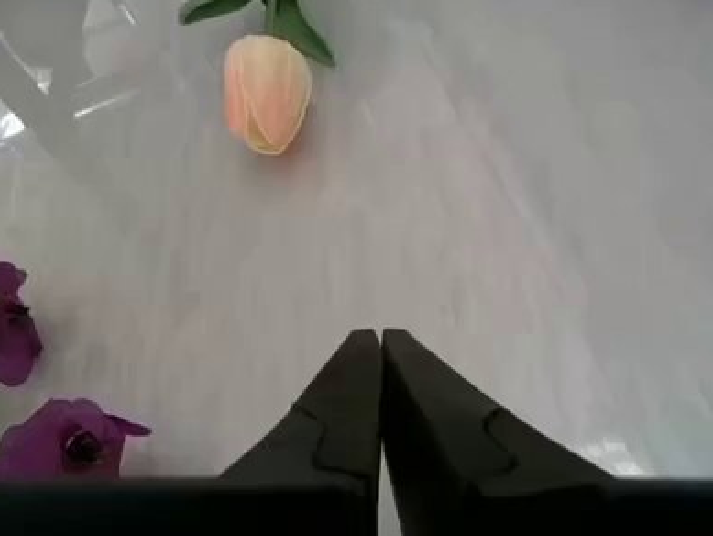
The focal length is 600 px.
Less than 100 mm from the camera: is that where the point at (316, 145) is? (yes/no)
no
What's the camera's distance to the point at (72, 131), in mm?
266 mm
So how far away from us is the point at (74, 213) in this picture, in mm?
231 mm
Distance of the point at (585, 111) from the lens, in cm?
19.7 cm
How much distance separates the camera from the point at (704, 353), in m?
0.145 m
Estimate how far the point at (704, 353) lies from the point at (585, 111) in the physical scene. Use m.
0.089 m
